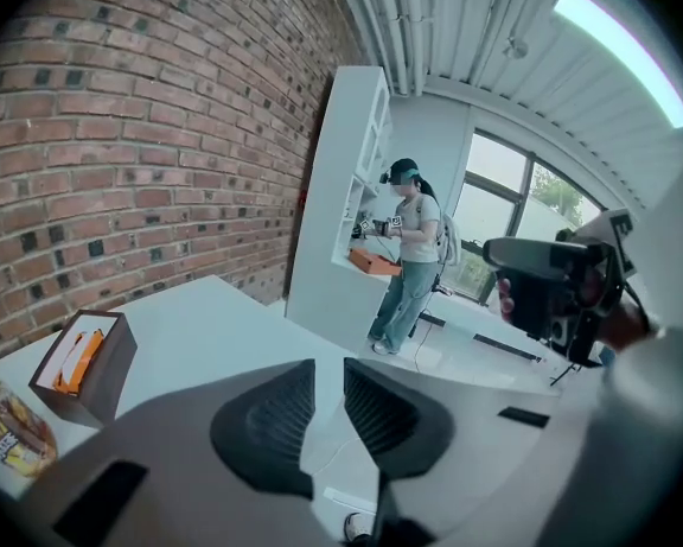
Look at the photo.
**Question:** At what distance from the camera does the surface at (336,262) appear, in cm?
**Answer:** The camera is 104.0 centimeters from the surface at (336,262).

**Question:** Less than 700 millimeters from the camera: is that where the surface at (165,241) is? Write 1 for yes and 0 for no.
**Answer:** 1

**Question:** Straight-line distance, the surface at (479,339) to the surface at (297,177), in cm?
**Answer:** It's about 276.7 centimeters.

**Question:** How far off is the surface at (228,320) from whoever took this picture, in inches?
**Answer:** I'd estimate 16.3 inches.

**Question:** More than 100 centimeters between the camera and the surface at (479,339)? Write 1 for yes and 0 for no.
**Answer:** 1

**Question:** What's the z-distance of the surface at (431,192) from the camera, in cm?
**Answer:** Roughly 113.9 centimeters from the viewpoint.

